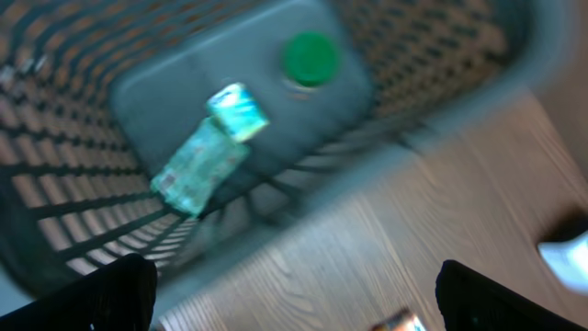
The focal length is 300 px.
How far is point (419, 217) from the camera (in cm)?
49.3
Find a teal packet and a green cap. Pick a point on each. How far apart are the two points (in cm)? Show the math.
Teal packet: at (198, 165), depth ≈ 40.3 cm
Green cap: at (309, 58), depth ≈ 37.0 cm
Offset across the image ≈ 19.9 cm
Depth offset = 40.3 − 37.0 = 3.3 cm
Distance = √(offset across the image² + depth offset²) = √(19.9² + 3.3²) = 20.2 cm
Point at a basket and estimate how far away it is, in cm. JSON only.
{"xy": [63, 199], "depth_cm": 23.5}
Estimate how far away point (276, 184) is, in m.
0.342
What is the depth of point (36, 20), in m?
0.270
